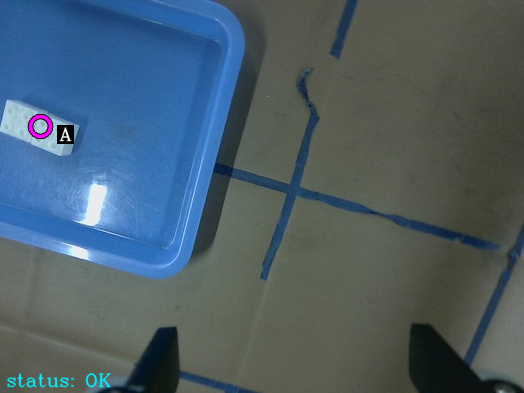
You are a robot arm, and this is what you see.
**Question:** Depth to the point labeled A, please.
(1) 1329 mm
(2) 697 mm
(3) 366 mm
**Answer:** (3) 366 mm

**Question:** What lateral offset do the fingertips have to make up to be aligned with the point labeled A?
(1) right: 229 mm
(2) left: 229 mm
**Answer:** (2) left: 229 mm

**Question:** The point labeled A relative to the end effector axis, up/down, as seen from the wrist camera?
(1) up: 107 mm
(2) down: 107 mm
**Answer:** (1) up: 107 mm

